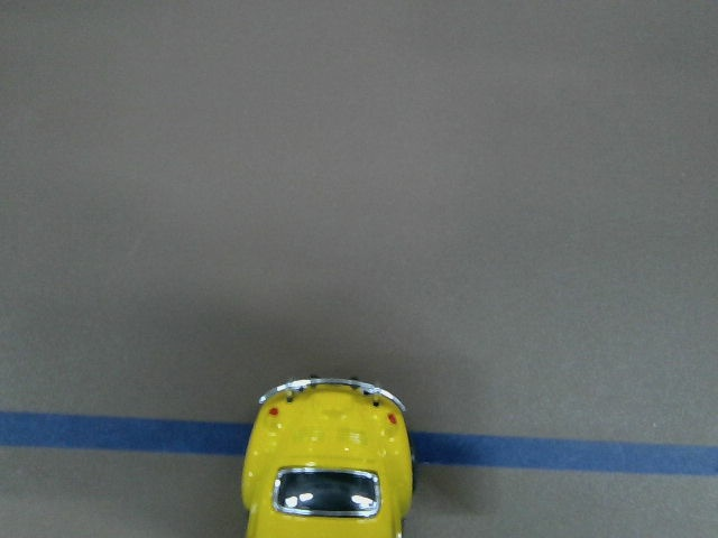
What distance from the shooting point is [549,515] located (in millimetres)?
165

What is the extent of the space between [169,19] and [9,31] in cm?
4.6

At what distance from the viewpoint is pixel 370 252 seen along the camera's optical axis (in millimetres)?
160

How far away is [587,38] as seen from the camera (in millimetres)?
163

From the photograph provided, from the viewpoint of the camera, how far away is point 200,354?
156mm

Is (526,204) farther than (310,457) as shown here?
Yes

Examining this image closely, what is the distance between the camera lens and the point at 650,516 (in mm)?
168

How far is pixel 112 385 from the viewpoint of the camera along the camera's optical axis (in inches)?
6.05

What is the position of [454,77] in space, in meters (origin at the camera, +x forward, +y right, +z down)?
(0.160, 0.030, -0.059)

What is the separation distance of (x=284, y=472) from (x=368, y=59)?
0.119 metres

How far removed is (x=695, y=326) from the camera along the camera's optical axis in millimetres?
168

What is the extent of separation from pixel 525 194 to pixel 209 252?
0.100m

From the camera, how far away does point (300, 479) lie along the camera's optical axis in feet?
0.400

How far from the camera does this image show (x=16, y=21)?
14.9cm

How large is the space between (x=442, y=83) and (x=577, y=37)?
46 millimetres

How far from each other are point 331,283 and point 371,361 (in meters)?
0.027

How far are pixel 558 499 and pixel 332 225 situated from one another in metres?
0.113

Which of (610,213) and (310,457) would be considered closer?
(310,457)

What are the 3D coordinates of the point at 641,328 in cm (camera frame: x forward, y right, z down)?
(16.7, 9.1, 2.0)

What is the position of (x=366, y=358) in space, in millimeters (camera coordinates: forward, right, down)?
(160, 2, 28)

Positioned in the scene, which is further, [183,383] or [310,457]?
[183,383]
